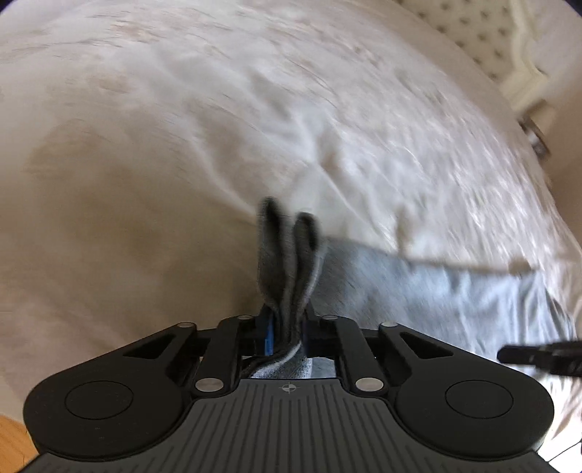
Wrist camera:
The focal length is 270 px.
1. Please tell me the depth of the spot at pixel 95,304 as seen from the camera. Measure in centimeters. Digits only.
12.2
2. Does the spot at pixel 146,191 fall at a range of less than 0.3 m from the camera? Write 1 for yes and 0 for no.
1
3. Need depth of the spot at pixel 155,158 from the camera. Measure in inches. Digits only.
6.8
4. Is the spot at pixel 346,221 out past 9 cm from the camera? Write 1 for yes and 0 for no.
1
